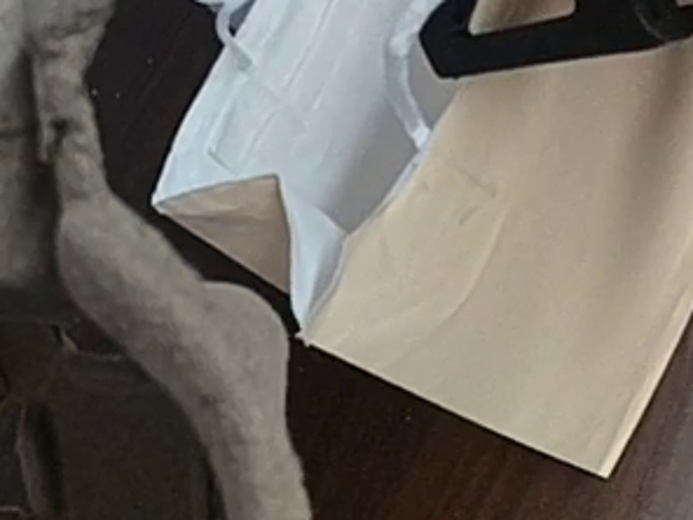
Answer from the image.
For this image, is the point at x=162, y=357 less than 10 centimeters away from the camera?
Yes

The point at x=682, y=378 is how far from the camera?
42.9 centimeters

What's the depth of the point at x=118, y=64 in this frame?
66.4 centimeters

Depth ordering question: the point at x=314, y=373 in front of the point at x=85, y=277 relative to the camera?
No

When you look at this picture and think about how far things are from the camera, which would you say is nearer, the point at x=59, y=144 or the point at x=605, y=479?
The point at x=59, y=144

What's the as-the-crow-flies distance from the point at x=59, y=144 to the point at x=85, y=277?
1.3 centimeters

